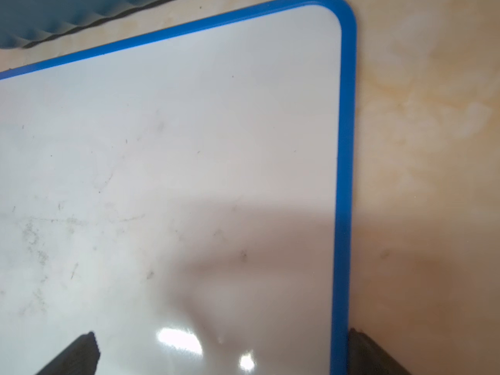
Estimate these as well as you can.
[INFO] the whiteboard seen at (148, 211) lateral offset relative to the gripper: 4cm to the left
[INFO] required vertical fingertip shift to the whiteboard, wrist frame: 2cm up
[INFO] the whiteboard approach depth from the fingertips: 6cm
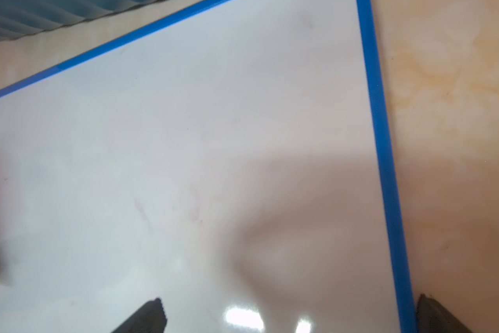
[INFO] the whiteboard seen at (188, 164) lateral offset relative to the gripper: 5cm to the left
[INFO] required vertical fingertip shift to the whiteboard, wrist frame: 3cm up
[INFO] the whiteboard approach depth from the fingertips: 6cm
